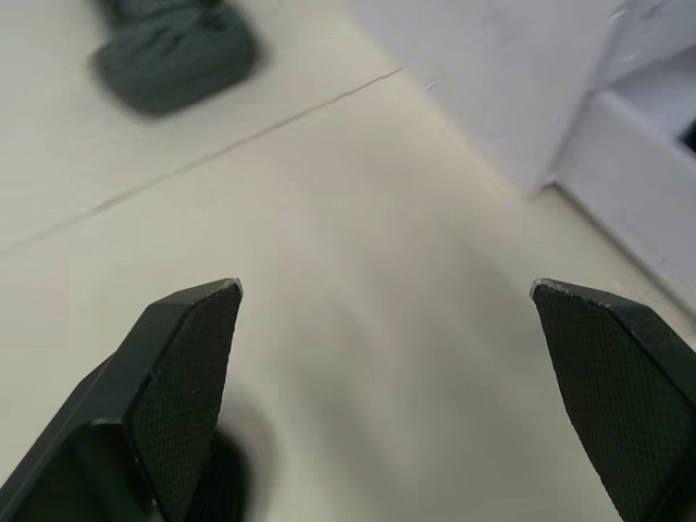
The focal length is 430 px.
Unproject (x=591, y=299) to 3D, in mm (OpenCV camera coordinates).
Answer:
(46, 8, 79)

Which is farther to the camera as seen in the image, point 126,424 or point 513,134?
point 513,134

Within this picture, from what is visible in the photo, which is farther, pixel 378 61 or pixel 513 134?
pixel 378 61

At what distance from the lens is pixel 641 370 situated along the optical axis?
64 millimetres

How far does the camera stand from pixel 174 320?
0.230ft

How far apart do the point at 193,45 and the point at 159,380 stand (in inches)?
9.89

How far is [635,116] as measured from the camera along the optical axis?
0.156 meters

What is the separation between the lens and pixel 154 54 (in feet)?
0.834

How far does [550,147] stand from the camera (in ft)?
0.595

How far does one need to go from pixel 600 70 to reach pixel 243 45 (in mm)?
194

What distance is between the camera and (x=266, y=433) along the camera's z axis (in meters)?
0.160

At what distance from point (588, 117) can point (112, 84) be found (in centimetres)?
24.5

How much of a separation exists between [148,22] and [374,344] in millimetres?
252

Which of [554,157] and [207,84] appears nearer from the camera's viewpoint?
[554,157]

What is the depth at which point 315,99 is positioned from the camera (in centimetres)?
26.4

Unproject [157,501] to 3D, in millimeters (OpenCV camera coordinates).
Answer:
(-26, 35, 61)

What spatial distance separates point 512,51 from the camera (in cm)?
17.4

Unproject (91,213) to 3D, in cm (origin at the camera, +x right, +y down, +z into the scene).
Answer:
(-13.7, -2.3, 23.5)

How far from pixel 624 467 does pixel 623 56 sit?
0.456 ft

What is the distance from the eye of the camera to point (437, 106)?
0.803ft

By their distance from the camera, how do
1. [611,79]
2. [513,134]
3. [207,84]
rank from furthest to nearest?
[207,84]
[513,134]
[611,79]

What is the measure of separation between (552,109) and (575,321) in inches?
4.71

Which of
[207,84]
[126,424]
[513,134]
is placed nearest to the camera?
[126,424]
